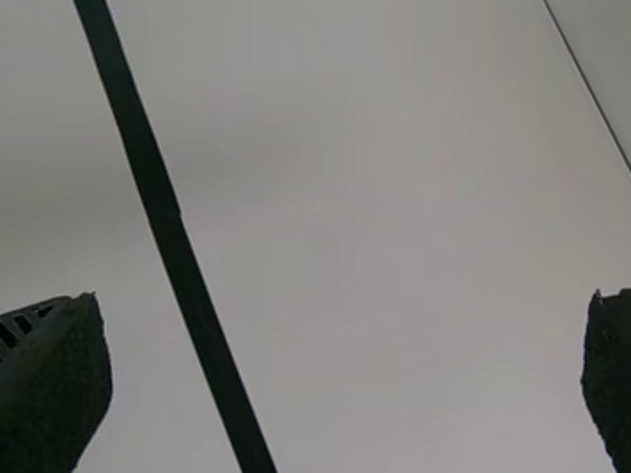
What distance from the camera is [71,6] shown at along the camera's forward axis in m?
0.478

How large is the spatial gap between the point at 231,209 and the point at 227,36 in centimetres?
12.4

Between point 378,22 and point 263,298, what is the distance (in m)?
0.215

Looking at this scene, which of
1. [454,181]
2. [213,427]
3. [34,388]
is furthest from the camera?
[454,181]

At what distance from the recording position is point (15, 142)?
0.445 m

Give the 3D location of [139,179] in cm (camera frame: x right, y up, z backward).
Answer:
(-10.7, 3.4, -44.4)

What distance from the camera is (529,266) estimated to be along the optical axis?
447 millimetres

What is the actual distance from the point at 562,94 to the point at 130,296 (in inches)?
12.81

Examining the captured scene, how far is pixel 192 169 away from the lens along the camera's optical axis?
1.472 ft

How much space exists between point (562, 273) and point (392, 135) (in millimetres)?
146

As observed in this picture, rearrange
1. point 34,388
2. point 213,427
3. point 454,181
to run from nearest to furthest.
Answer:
1. point 34,388
2. point 213,427
3. point 454,181

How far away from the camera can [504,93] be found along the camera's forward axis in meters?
0.487

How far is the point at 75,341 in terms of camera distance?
0.357ft

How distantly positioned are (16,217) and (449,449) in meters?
0.290

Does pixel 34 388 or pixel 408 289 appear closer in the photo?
pixel 34 388

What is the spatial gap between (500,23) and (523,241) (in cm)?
16.8

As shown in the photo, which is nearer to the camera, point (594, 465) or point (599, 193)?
point (594, 465)

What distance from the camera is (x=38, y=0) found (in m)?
0.477

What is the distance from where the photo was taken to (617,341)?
0.317 feet

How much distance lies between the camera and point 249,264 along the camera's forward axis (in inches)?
17.01

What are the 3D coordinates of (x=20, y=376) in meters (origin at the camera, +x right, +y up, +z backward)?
(-0.038, -0.018, -0.095)

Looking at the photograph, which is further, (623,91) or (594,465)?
(623,91)

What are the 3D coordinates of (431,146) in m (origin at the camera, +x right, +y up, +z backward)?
(0.079, 0.061, -0.469)
